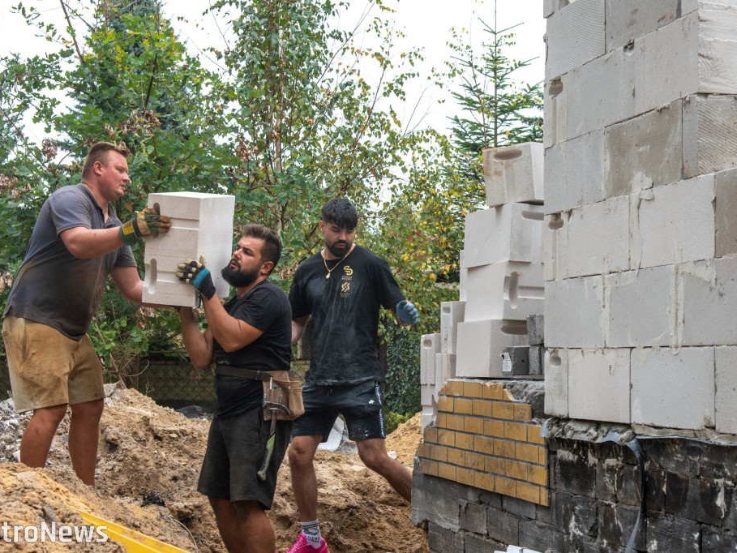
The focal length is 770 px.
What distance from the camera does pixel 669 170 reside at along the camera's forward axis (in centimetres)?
309

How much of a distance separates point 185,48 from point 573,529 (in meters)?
5.04

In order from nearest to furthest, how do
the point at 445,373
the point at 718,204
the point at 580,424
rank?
the point at 718,204 → the point at 580,424 → the point at 445,373

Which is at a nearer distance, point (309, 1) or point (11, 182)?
point (11, 182)

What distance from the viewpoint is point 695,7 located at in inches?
116

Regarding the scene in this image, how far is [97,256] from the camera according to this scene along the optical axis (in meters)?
3.70

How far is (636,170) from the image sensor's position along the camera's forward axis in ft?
10.7

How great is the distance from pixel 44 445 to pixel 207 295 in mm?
1072

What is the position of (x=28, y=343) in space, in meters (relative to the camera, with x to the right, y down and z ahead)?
(-1.64, 0.32, 3.67)

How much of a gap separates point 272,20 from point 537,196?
4.49 meters

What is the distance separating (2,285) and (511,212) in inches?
162

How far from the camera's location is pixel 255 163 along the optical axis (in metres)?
7.03

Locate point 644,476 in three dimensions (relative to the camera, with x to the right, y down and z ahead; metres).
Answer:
(1.10, 0.80, 3.09)

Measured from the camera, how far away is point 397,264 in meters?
9.77

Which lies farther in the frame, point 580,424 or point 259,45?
point 259,45

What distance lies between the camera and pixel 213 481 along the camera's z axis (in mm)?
3678

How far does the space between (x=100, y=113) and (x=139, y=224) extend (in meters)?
3.52

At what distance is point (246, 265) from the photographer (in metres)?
3.82

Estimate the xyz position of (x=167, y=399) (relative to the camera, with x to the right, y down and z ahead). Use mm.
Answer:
(-2810, 1716, 10661)

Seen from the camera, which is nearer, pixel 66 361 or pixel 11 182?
pixel 66 361

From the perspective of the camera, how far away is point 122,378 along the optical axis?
7.48 metres

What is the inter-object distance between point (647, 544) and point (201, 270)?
219 centimetres

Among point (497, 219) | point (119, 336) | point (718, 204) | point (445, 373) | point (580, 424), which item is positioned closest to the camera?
point (718, 204)
